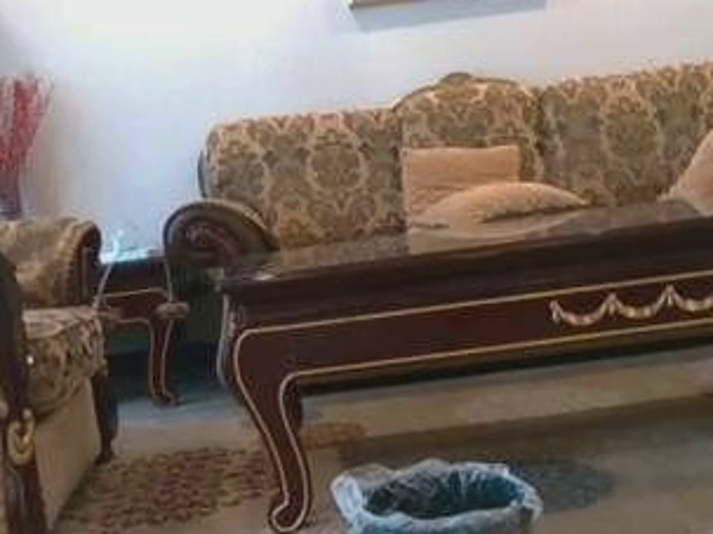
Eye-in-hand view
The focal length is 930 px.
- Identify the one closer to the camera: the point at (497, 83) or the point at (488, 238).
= point at (488, 238)
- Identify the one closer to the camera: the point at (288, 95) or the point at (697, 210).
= point at (697, 210)
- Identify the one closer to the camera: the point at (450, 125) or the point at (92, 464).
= point at (92, 464)
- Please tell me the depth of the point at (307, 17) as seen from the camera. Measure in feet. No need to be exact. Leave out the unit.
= 13
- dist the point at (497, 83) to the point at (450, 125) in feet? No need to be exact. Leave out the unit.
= 1
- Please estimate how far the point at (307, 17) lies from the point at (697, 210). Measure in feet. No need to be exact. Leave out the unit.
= 7
